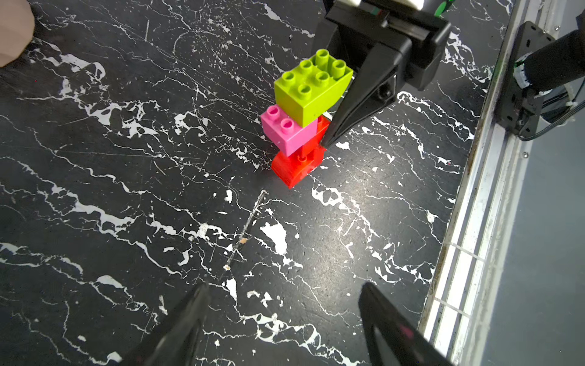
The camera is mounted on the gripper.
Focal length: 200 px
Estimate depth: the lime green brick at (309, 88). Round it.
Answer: Roughly 5 inches from the viewpoint.
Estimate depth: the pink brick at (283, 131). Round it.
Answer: Roughly 5 inches from the viewpoint.
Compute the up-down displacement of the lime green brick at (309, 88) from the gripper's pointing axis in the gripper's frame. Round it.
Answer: Roughly 3 inches up.
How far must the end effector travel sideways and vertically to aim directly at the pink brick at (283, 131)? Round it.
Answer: 0 inches left and 2 inches up, roughly.
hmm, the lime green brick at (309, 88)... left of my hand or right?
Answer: right
